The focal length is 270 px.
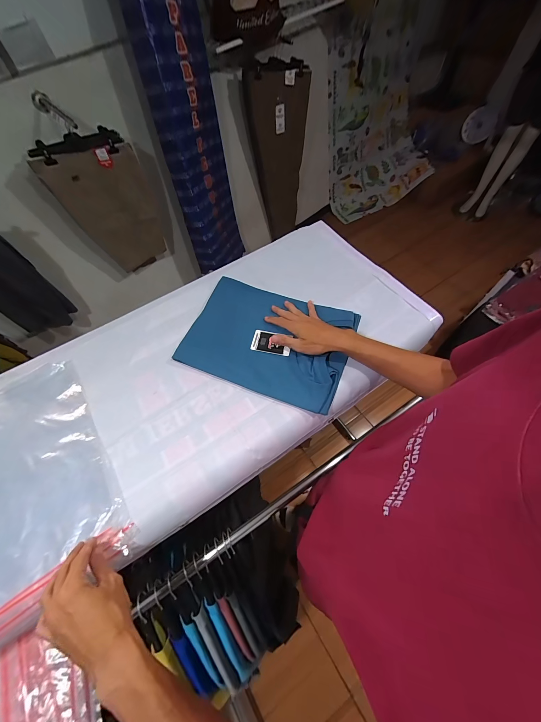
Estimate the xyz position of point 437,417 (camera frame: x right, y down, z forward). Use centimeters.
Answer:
(16.3, 5.5, 26.5)

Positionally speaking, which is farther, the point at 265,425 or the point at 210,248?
the point at 210,248

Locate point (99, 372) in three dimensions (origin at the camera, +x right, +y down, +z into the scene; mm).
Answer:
(-365, 25, 568)

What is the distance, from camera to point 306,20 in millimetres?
1240

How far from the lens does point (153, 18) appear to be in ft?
3.050

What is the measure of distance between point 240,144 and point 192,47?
46.9 cm

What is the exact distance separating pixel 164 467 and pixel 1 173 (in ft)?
4.703

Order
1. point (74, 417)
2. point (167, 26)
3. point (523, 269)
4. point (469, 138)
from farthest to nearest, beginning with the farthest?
1. point (469, 138)
2. point (523, 269)
3. point (167, 26)
4. point (74, 417)

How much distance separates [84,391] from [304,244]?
24.62 inches

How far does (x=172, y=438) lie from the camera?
50.7cm

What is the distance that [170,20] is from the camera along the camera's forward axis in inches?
39.09

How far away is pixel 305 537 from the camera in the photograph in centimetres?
41.0

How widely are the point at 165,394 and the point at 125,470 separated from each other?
0.501 feet

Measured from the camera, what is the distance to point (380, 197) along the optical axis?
7.254ft

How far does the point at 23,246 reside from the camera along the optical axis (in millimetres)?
1217

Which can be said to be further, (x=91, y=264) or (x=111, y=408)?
(x=91, y=264)

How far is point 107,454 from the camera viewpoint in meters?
0.494

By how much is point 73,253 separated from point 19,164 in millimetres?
367

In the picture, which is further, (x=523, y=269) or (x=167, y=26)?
(x=523, y=269)

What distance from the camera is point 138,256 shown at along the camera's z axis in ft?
4.810

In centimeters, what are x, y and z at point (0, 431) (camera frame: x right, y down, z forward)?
(-52.8, 13.7, 51.9)

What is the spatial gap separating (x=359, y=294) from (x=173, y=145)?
1.133 m

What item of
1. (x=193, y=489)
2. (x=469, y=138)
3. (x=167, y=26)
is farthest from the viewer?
(x=469, y=138)
